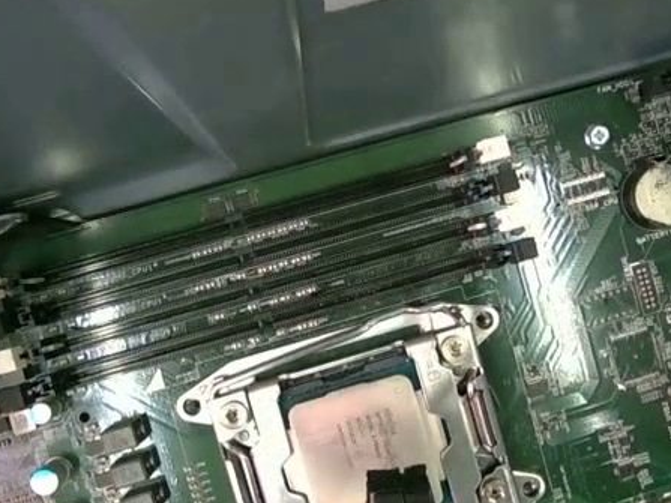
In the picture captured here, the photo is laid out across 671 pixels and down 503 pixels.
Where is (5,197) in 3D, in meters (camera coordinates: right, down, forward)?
(-0.080, -0.013, 0.147)

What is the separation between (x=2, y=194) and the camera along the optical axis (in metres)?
0.145

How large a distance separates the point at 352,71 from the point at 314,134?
4.8cm

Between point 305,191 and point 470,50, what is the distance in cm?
7.7

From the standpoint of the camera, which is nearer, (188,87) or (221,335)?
(188,87)

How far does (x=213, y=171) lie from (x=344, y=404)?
0.078m

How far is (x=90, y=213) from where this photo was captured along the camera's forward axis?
0.599 feet

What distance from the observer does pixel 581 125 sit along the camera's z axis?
188 millimetres

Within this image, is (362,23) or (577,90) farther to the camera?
(577,90)

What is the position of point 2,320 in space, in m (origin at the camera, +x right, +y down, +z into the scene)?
(-0.091, 0.019, 0.165)

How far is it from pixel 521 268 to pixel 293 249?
0.072 m

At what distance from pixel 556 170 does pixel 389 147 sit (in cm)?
5.4

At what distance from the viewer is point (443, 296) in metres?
0.185

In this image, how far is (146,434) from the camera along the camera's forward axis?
0.182 meters

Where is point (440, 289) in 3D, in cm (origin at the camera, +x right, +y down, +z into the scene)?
(3.3, 1.2, 18.5)

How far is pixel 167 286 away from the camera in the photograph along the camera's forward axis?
0.598 feet

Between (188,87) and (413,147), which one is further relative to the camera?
(413,147)

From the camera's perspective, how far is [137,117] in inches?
4.35

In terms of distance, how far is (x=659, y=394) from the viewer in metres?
0.188

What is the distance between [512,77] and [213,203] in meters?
0.094

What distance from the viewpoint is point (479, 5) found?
0.316ft
